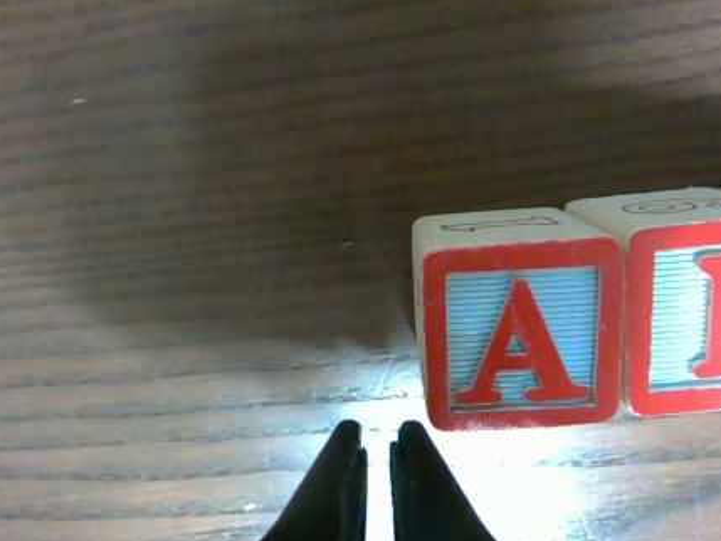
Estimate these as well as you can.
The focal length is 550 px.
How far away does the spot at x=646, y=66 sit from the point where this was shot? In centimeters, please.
9.9 centimeters from the camera.

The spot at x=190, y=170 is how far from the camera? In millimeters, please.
About 108 millimeters.

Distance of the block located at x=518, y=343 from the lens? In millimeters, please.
The camera is 82 millimeters from the block located at x=518, y=343.

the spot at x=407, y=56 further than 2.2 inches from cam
yes

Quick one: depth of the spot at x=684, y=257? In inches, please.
Maybe 3.1 inches.

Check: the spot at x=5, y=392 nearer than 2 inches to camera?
no

